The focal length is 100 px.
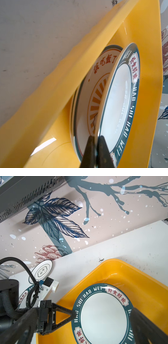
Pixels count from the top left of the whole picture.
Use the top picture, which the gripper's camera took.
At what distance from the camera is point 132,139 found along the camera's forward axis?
8.75 inches

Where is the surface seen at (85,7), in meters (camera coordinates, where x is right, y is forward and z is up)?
(0.003, 0.142, 0.101)

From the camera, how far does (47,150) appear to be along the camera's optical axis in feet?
0.385

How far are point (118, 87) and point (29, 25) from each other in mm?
133

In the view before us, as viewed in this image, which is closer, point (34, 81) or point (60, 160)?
point (34, 81)

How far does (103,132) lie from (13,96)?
112 mm

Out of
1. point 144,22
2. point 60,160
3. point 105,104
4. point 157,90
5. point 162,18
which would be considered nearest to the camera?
point 105,104

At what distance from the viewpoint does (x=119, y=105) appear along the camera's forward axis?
0.174m

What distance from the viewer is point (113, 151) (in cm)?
16.2

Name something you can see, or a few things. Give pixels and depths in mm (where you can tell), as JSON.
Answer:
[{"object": "dark lettered-rim plate", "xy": [117, 101], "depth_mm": 164}, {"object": "orange sunburst plate", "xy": [92, 104]}]

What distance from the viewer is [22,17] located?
95 mm

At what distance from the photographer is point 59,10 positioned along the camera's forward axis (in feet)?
0.383

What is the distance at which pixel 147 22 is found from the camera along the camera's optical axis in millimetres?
182

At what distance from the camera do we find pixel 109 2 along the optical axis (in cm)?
17.9

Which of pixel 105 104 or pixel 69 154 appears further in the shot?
pixel 69 154

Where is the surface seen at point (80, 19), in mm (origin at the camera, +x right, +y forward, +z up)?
(-3, 138, 82)

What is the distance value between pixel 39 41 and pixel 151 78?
0.283 metres
